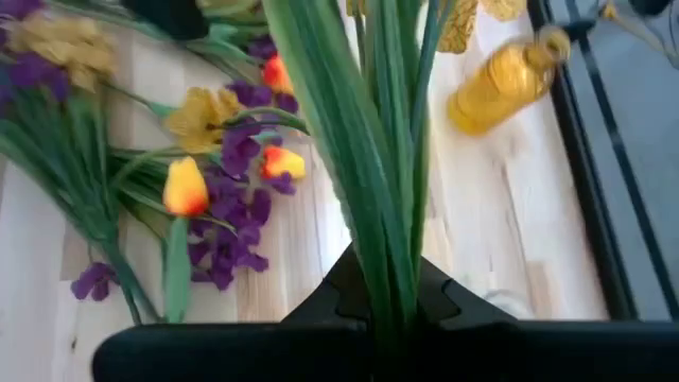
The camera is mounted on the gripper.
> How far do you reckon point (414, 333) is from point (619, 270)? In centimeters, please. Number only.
44.2
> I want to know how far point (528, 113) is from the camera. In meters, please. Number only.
0.433
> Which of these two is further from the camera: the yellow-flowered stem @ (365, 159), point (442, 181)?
point (442, 181)
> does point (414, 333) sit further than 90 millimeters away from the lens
No
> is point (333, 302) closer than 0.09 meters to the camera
Yes
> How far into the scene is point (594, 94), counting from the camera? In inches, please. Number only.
74.2
